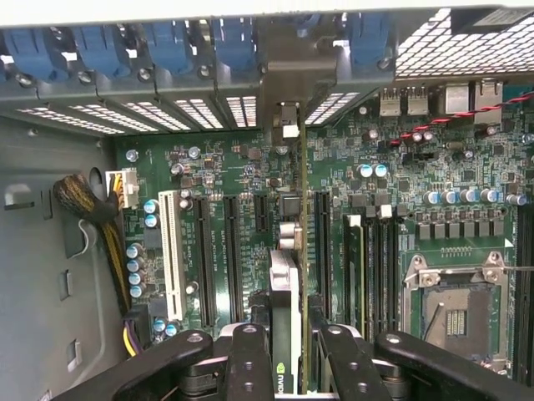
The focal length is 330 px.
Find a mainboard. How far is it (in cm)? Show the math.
Location: (412, 236)
Edge pixels: (124, 222), (516, 239)
Apparent size = sqrt((516 - 124)^2 + (239 - 222)^2) = 392 px
Physical size: about 27.4 cm
Distance = focal length * physical size / apparent size = 330 * 27.4 / 392 = 23.1 cm
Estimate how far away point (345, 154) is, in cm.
22.2
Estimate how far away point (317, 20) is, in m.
0.10
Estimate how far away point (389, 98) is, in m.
0.20
